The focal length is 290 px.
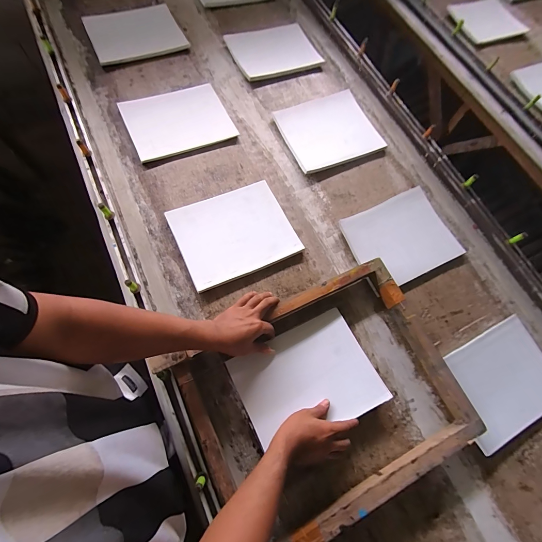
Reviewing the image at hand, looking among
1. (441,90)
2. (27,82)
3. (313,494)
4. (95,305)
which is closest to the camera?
(95,305)

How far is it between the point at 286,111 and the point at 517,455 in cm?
98.7

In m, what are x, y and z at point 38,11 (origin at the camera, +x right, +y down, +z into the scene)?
(-0.619, -0.694, 0.776)

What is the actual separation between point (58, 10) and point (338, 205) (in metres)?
0.99

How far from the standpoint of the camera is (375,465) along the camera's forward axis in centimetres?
56.3

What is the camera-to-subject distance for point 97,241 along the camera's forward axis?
1488 mm

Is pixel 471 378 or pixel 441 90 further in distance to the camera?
pixel 441 90

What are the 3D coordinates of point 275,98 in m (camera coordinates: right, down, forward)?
(0.013, -0.507, 0.856)

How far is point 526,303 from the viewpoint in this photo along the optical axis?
71.0 centimetres

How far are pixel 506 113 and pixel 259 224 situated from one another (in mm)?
851

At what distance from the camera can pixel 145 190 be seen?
28.22 inches

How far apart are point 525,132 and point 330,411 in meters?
1.00

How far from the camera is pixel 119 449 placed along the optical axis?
0.35 m

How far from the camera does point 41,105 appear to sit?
1.26 m

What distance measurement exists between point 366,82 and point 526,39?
0.64 m

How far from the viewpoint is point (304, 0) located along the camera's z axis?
3.189ft

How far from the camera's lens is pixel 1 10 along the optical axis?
41.20 inches

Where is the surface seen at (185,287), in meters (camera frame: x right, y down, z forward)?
(-0.192, 0.036, 0.650)

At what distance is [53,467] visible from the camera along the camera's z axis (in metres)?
0.25

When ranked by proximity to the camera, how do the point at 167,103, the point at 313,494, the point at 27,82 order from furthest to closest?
1. the point at 27,82
2. the point at 167,103
3. the point at 313,494

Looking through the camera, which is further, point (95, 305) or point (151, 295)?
point (151, 295)

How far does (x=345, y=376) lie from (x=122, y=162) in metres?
0.73

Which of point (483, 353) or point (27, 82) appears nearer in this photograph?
point (483, 353)
